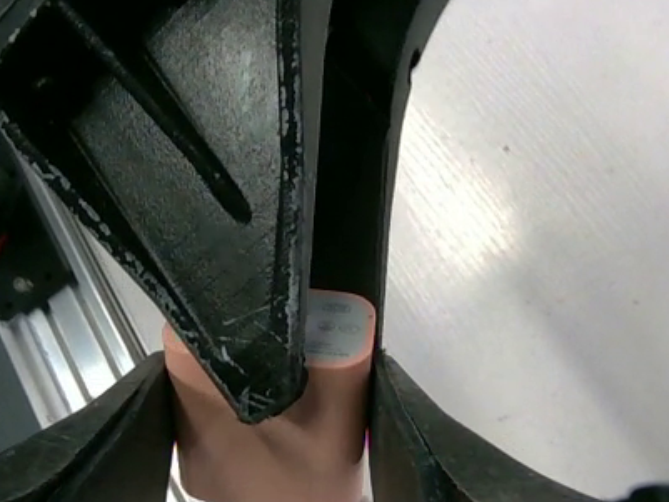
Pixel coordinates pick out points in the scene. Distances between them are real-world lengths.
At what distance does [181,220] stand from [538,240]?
1.106 feet

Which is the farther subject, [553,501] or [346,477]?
[346,477]

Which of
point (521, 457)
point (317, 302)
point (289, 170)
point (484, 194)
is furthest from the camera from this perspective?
point (484, 194)

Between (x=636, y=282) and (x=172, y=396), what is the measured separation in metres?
0.341

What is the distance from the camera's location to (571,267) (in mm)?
409

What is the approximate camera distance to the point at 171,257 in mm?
118

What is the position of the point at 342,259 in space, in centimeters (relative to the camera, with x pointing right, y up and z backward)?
(0.2, -0.2, -14.9)

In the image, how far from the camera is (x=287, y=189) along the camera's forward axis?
4.38 inches

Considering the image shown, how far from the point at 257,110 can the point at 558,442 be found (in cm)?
33.8

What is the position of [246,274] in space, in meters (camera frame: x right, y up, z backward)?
(-0.015, -0.004, -0.114)

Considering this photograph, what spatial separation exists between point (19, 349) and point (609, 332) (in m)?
0.419

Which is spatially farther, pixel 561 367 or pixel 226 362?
pixel 561 367

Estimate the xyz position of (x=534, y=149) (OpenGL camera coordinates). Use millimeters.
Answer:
(128, 65, -431)

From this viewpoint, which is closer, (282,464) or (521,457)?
(282,464)

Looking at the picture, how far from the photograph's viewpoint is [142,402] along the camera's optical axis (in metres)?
0.110

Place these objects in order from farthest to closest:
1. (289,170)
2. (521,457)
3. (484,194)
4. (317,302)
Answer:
(484,194) > (521,457) > (317,302) > (289,170)

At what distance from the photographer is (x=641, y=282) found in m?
0.397

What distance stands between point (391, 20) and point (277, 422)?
9.0cm

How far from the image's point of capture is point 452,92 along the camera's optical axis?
1.487ft

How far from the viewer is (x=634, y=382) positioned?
38.5 cm

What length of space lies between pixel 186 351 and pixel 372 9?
8.6cm

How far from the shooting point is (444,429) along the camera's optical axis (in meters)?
0.096

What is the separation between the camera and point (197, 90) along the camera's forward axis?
0.117 m
